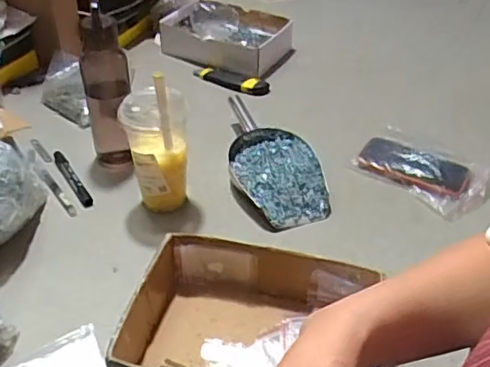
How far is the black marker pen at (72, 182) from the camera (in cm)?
84.2
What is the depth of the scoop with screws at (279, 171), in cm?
85.5
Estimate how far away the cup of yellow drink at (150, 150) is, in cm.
74.7
